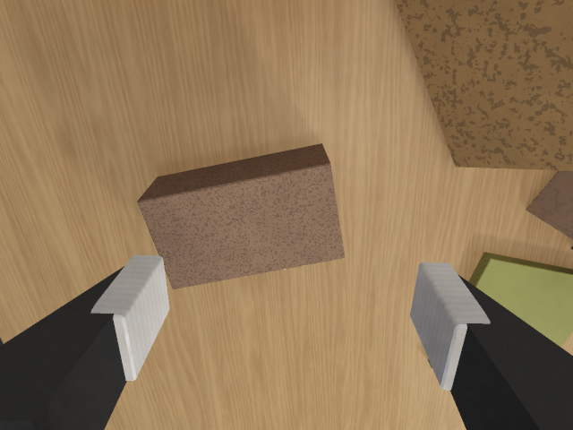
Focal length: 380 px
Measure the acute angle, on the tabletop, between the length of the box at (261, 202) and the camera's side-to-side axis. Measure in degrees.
11 degrees
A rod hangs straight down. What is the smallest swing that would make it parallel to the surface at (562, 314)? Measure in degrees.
90 degrees
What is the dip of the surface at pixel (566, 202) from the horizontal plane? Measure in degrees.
58 degrees
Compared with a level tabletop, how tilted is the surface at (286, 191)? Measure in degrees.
0 degrees
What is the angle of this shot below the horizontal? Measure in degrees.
64 degrees
